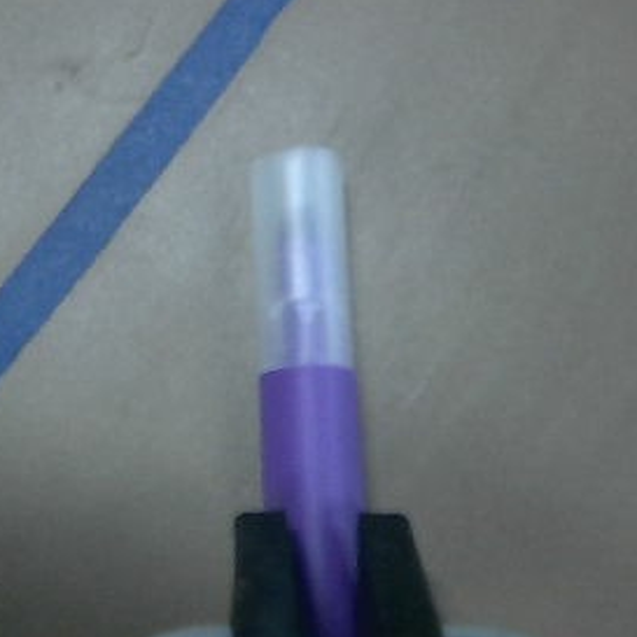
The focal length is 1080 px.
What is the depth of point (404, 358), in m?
0.176
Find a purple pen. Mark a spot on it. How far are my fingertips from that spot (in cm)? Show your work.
Where the fingertips would meet: at (334, 567), depth ≈ 16.0 cm
Purple pen: at (309, 386), depth ≈ 16.4 cm
Forward = object depth − fingertip depth = 16.4 − 16.0 = 0.4 cm
Right of the fingertips ≈ -0.4 cm
Down from the fingertips ≈ -2.6 cm
Distance = √(forward² + right² + down²) = √(0.4² + (-0.4)² + (-2.6)²) = 2.7 cm
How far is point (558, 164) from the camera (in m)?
0.184
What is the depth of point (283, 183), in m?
0.182
